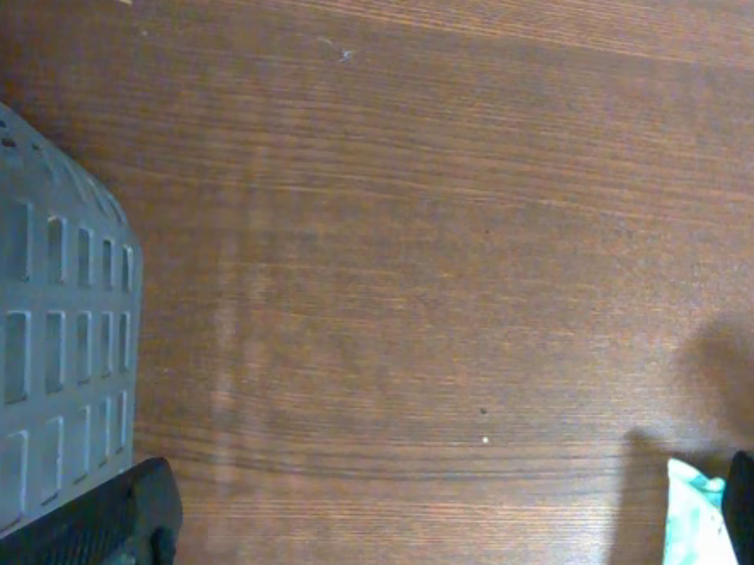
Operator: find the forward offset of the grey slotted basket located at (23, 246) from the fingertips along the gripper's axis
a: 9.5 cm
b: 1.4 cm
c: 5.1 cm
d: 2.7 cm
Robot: a: 9.5 cm
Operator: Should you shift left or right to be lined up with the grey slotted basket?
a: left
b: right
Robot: a: left
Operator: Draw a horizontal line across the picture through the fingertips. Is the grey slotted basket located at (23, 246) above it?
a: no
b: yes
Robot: b: yes
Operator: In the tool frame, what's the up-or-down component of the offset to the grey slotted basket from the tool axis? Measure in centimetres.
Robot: up 0.7 cm
